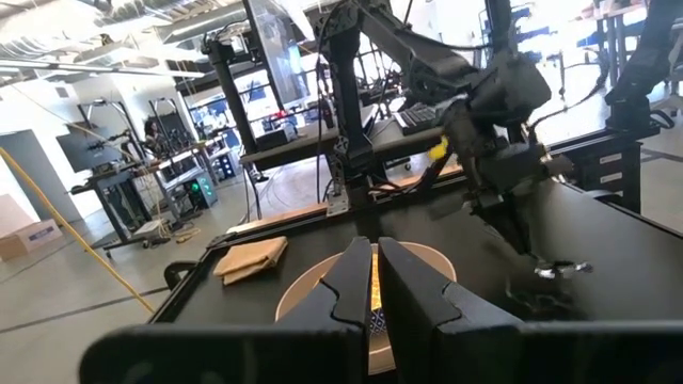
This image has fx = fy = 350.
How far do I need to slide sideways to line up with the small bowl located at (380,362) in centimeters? 2.4 cm right, more or less.
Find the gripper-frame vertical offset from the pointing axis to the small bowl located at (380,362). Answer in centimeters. Move the gripper 21.1 cm down.
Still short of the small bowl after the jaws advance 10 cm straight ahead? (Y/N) Y
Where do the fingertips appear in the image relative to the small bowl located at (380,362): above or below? The fingertips appear above the small bowl located at (380,362) in the image.
